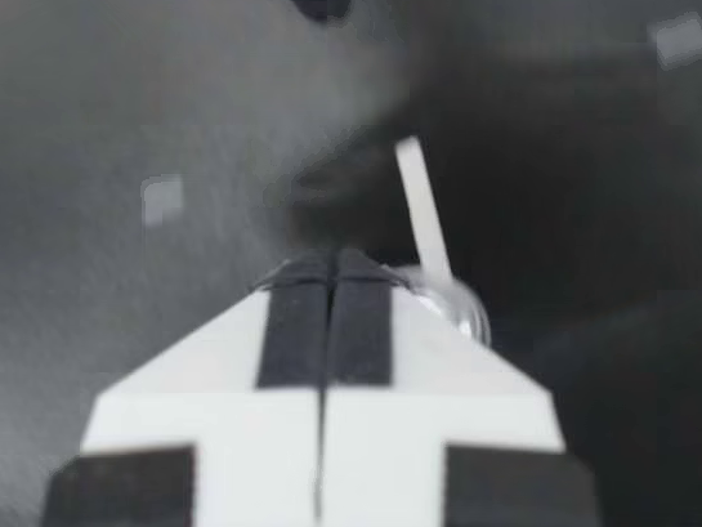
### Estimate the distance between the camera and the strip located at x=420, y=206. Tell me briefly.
That's 313 mm.

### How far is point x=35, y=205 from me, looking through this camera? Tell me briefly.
About 376 mm.

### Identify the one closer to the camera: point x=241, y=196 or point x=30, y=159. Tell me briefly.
I'd say point x=241, y=196.

